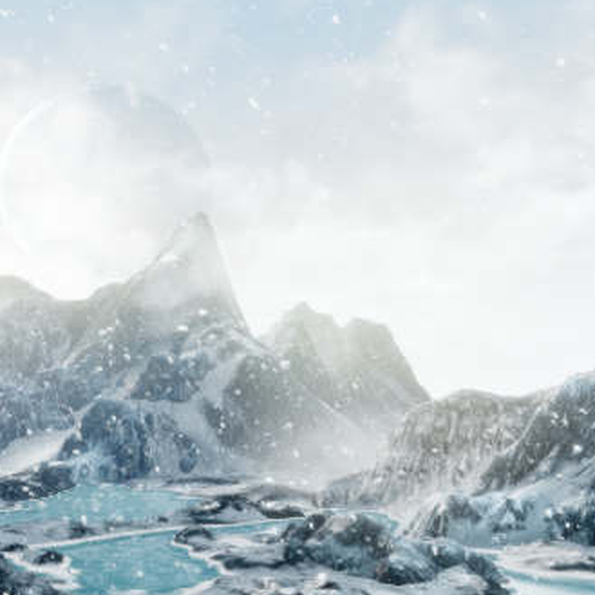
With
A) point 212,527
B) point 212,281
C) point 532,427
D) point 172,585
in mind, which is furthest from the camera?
point 212,281

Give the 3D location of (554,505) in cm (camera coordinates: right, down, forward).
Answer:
(744, 634, 2025)

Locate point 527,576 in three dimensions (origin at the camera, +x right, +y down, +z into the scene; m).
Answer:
(5.00, 6.44, 15.37)

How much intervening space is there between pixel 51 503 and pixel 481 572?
21948mm

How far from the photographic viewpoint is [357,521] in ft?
50.3

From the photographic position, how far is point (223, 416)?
161ft

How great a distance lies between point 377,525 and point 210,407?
36201 mm

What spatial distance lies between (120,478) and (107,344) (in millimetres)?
28868

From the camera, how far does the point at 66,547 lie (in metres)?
16.6

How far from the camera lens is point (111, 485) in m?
38.7

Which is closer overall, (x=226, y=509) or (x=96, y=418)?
(x=226, y=509)

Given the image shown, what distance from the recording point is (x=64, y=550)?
53.7 feet

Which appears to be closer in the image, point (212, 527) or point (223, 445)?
point (212, 527)

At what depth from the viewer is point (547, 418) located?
2424 cm

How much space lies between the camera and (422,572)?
13780 millimetres

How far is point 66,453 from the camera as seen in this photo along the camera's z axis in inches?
1608

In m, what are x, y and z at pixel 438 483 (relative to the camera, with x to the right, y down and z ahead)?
(5.55, 7.98, 27.24)

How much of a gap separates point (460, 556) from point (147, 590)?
22.8 ft

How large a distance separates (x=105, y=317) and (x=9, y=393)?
19495 millimetres

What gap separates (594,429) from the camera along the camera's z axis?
75.4 ft

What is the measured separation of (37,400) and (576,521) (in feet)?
157

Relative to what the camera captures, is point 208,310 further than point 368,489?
Yes

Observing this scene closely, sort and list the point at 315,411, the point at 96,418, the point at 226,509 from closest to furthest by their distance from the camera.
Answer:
the point at 226,509 < the point at 96,418 < the point at 315,411
